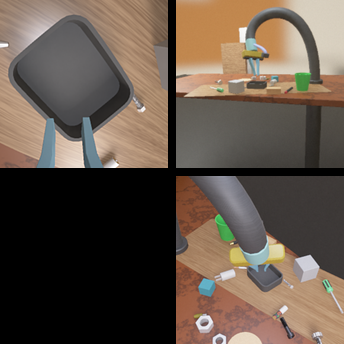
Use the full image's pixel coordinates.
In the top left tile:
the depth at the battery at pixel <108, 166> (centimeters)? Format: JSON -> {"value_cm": 20.1}
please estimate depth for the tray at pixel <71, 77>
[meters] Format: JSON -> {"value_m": 0.163}
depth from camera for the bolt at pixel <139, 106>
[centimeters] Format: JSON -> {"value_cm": 18.9}
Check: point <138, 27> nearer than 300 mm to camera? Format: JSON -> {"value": true}
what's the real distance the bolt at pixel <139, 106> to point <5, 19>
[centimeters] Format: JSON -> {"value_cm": 17.2}
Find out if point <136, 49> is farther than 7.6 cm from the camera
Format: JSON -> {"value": true}
